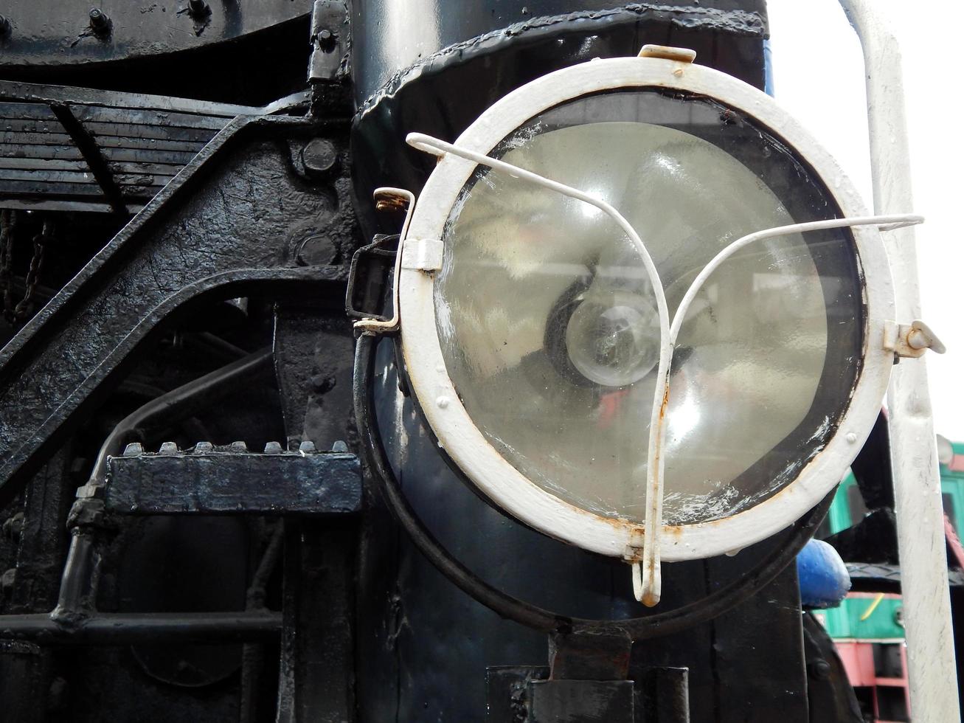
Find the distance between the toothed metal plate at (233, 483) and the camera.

The camera is 85.8 centimeters from the toothed metal plate at (233, 483).

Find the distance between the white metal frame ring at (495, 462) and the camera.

The camera is 76.3 centimeters from the white metal frame ring at (495, 462).

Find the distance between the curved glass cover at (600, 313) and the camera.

The camera is 80.8 centimeters from the curved glass cover at (600, 313).

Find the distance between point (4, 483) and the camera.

The camera is 95.3 centimeters from point (4, 483).

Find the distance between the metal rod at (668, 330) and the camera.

The camera is 76.5 centimeters from the metal rod at (668, 330).

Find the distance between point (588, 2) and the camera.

The camera is 88.5 centimeters from point (588, 2).

